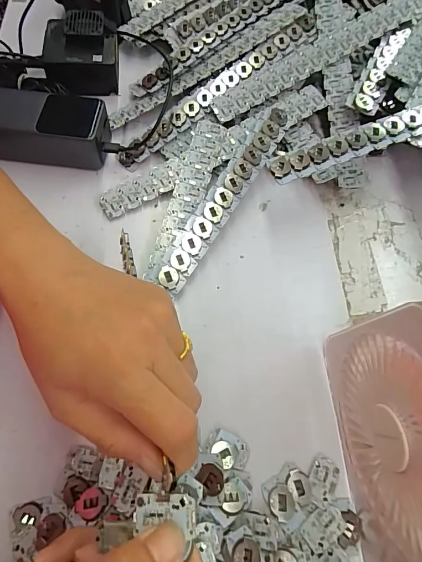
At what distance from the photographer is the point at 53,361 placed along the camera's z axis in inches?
6.88

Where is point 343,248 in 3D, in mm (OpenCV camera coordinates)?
(124, -33, 350)

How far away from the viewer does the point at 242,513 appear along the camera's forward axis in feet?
0.869

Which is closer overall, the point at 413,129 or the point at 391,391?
the point at 391,391

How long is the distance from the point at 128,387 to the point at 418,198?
1.160 feet

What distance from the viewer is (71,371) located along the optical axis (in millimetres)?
169

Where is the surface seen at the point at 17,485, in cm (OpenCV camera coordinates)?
(-13.7, 14.2, 25.9)

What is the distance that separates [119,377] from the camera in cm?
16.6

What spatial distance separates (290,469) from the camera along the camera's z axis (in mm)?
284

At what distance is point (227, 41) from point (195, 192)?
18.9 cm

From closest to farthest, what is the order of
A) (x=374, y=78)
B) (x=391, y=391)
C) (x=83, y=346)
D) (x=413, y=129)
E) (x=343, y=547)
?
(x=83, y=346), (x=391, y=391), (x=343, y=547), (x=413, y=129), (x=374, y=78)

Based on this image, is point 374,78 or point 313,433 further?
point 374,78

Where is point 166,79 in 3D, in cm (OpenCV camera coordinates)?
(-4.9, -22.2, 36.0)

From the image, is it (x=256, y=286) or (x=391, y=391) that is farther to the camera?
(x=256, y=286)

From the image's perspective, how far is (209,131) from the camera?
34.5cm

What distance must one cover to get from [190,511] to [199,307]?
15.5 cm

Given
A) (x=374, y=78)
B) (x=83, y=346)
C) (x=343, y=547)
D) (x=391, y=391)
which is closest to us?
(x=83, y=346)

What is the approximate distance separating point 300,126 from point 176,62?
15.1 centimetres

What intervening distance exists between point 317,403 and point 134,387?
183mm

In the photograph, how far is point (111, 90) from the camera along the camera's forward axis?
375 millimetres

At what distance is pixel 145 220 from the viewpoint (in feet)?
1.099

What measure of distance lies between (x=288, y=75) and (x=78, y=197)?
0.824 feet

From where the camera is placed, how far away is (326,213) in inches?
14.18
